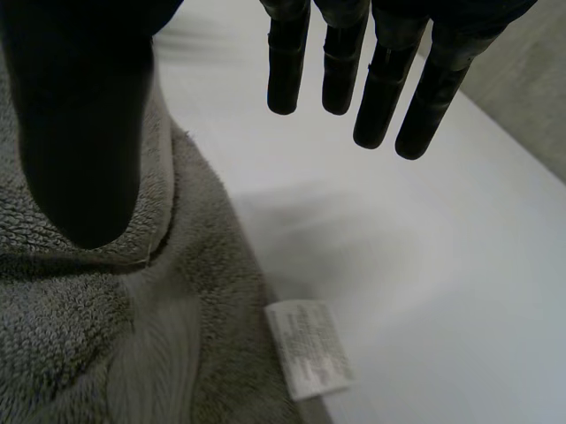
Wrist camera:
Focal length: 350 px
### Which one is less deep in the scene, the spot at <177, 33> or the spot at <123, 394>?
the spot at <123, 394>

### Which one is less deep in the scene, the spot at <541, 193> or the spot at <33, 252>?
the spot at <33, 252>

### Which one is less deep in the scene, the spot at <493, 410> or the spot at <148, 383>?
the spot at <148, 383>

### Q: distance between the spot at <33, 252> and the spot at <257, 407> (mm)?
around 132 mm

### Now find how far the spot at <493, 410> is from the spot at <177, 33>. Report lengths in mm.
around 419 mm

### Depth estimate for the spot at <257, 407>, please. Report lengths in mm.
around 163 mm

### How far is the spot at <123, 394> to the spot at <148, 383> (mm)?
around 10 mm

